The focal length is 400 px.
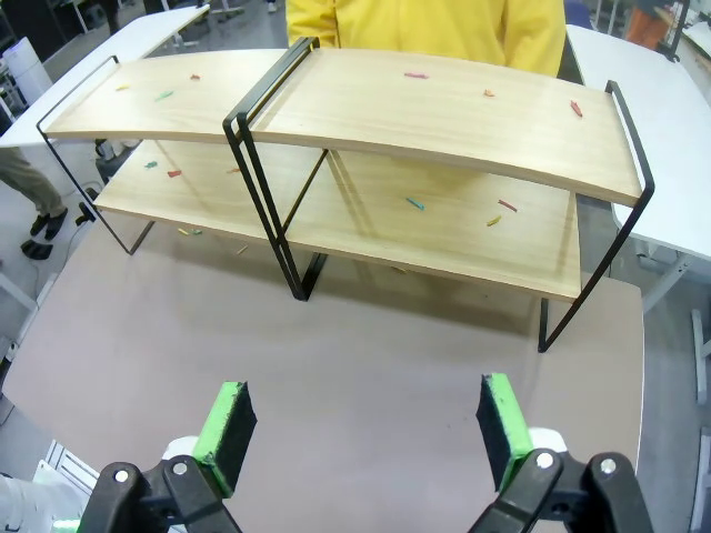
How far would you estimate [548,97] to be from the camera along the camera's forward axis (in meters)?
0.384

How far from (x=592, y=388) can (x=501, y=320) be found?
187mm

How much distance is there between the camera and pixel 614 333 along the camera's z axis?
1.885 ft

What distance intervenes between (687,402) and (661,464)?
0.295 meters

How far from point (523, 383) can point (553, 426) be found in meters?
0.082

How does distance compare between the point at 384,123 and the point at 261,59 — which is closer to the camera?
the point at 384,123

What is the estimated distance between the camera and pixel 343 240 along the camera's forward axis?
52.2 centimetres

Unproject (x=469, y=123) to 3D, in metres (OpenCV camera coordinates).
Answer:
(0.109, -0.146, 0.360)

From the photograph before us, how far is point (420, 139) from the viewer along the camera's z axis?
1.147 feet

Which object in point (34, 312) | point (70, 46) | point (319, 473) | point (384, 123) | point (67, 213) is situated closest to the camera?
point (384, 123)

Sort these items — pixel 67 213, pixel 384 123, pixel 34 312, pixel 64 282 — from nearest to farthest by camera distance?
pixel 384 123
pixel 64 282
pixel 34 312
pixel 67 213

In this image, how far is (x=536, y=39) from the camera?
1.538 ft

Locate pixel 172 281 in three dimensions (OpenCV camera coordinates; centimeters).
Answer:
(-34.8, 1.3, 71.0)

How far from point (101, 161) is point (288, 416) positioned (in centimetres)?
183.5

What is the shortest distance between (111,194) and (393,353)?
1.871 ft

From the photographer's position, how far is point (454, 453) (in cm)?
50.9

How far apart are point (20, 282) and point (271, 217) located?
244.4cm

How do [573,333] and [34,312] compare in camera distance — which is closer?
[573,333]

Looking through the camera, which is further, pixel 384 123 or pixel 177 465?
pixel 384 123

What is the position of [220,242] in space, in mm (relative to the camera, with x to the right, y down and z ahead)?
(-264, -62, 751)

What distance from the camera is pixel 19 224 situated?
2.202 m

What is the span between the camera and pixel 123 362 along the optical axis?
0.624 meters

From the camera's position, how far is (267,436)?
0.544 m
